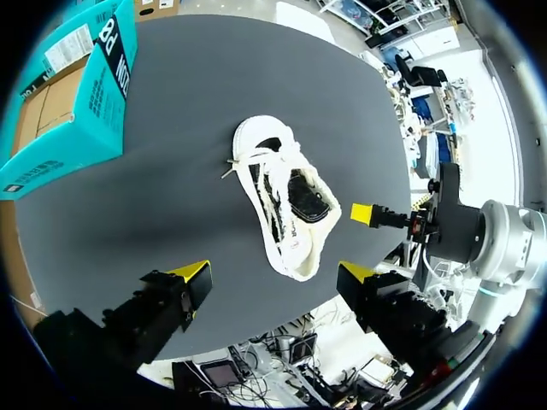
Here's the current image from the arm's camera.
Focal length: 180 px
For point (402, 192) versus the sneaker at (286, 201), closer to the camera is the sneaker at (286, 201).
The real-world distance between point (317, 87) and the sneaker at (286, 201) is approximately 30.2 cm.
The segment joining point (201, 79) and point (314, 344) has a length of 136.6 cm.
